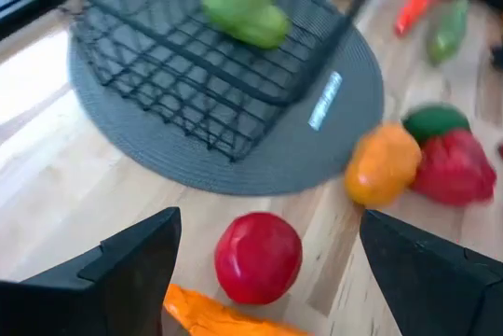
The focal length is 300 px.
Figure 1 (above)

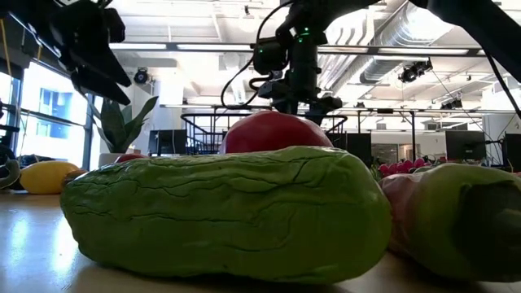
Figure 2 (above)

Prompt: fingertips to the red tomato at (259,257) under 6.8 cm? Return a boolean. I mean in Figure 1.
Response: false

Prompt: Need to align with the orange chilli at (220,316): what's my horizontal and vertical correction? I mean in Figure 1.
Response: 3.1 cm left, 10.9 cm down

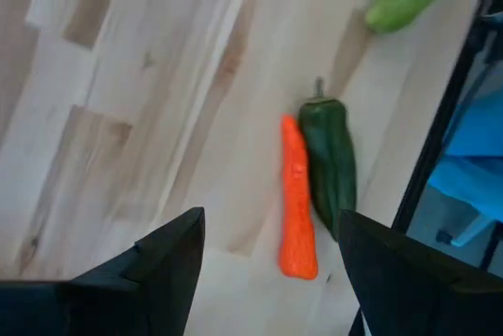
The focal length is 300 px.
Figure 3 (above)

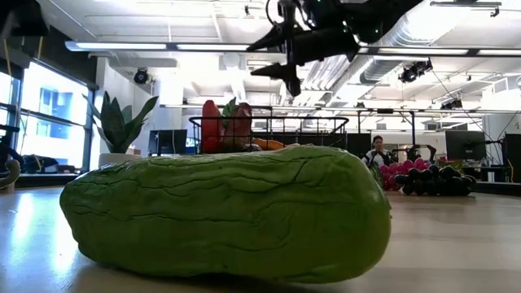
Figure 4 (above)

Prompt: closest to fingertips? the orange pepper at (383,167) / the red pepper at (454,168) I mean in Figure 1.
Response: the orange pepper

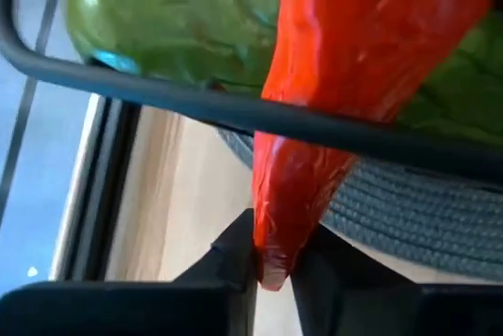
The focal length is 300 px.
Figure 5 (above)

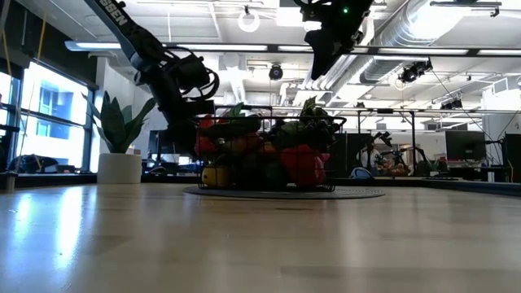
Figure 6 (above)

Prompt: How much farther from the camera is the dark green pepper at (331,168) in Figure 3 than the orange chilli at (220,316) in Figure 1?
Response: 4.9 cm

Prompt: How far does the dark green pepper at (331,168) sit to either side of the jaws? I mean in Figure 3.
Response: 5.8 cm right

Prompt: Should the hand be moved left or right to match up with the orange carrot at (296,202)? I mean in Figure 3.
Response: right

